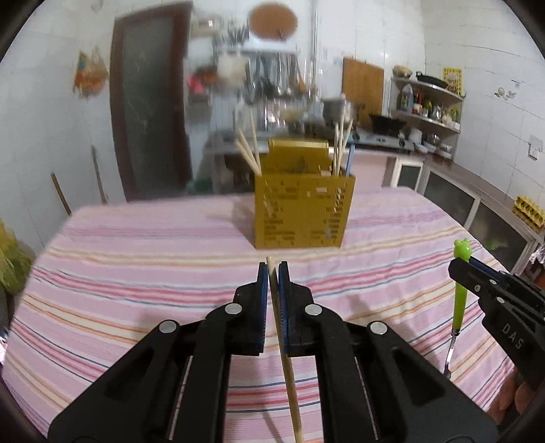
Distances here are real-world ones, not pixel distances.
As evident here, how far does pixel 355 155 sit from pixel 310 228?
3.339 ft

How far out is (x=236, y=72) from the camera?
3.653ft

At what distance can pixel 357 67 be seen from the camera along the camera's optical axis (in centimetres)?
131.1

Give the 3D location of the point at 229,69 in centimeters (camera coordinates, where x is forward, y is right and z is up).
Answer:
(107.6, -27.0, 94.2)

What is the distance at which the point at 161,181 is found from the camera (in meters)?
1.542

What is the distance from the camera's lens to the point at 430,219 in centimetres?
43.0

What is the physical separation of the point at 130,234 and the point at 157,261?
112mm

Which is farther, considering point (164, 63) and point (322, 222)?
point (164, 63)

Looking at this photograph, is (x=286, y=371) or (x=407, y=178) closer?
(x=286, y=371)

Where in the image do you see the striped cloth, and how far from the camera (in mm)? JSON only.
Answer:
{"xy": [136, 273], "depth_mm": 270}

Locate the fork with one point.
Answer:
(460,290)

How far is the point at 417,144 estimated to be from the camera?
4.789ft

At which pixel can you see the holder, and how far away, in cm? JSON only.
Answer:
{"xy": [303, 211], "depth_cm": 31.8}

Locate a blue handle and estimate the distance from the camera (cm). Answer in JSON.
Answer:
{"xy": [351, 158], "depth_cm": 30.9}

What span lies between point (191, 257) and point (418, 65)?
2.546 m

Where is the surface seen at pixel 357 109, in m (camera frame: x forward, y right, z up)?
(1.134, 0.543, 0.686)

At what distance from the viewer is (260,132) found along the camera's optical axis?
1371 mm

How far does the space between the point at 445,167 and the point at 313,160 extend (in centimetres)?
139.4

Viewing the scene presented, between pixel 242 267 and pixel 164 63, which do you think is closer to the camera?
pixel 242 267

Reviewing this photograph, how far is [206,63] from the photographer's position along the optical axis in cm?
113.0

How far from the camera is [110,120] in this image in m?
1.151

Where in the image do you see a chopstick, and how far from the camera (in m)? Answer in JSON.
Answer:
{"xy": [288, 375], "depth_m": 0.098}
